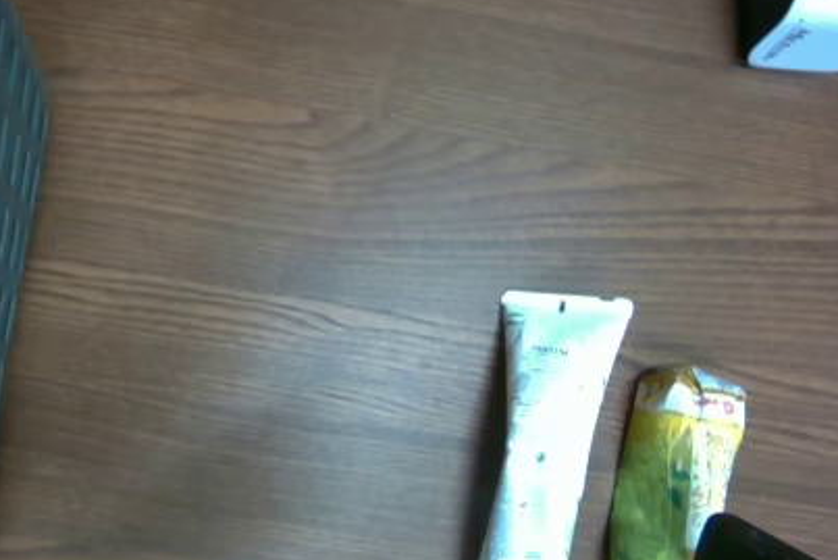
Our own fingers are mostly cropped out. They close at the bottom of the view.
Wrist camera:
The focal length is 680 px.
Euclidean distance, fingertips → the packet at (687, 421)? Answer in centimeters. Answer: 36.4 centimeters
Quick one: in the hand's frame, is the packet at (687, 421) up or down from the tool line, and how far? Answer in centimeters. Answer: Down 15.7 centimeters
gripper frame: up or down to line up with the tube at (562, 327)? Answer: Down
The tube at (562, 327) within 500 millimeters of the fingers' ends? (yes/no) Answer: Yes
